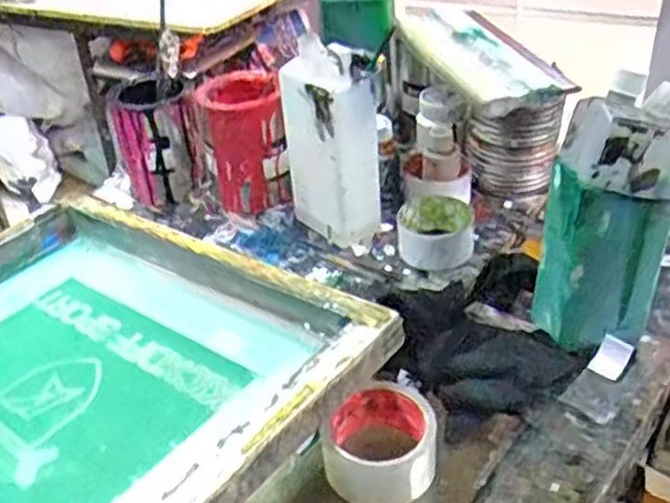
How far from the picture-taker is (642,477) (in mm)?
675

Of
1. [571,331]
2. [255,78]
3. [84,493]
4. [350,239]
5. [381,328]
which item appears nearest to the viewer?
[84,493]

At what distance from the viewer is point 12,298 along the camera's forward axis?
2.620ft

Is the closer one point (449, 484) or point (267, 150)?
point (449, 484)

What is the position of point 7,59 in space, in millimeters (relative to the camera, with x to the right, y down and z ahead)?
(-1168, -684, 2545)

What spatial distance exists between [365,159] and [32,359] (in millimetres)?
400

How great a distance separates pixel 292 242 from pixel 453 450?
1.123 ft

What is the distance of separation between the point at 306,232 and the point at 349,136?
15.4 centimetres

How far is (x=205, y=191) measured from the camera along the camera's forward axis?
95.7 cm

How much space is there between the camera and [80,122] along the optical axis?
265.9 cm

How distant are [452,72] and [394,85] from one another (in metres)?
0.150

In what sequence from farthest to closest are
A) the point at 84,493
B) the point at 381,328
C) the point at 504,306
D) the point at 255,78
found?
the point at 255,78, the point at 504,306, the point at 381,328, the point at 84,493

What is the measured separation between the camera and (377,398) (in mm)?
617

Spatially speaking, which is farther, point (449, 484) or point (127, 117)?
point (127, 117)

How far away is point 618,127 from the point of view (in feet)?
1.838

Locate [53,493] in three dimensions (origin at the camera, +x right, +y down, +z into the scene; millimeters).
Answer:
(-218, 187, 555)

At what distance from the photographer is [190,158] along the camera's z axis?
95.5cm

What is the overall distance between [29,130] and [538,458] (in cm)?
252.2

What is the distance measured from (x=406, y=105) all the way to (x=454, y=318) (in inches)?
15.03

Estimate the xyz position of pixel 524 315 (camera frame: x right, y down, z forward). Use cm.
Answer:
(19.2, 6.5, 73.6)

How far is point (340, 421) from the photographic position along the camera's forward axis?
616 mm

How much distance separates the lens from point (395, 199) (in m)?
0.879

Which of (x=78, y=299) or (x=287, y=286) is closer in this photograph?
(x=287, y=286)
